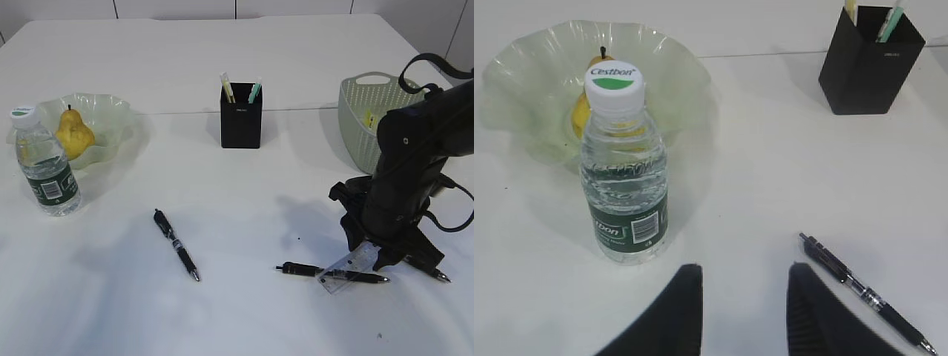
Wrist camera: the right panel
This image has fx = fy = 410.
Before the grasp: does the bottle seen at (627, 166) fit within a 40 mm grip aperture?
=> No.
